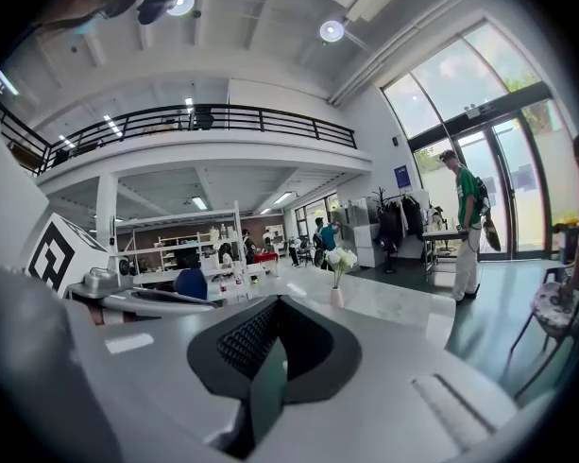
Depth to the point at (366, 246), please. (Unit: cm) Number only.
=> 311.2
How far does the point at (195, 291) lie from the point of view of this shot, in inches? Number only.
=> 56.8
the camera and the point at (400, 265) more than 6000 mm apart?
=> No.
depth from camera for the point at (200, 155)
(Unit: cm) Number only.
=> 163.0
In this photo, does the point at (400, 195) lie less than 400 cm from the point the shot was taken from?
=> Yes.
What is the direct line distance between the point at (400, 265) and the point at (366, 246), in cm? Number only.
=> 88.8
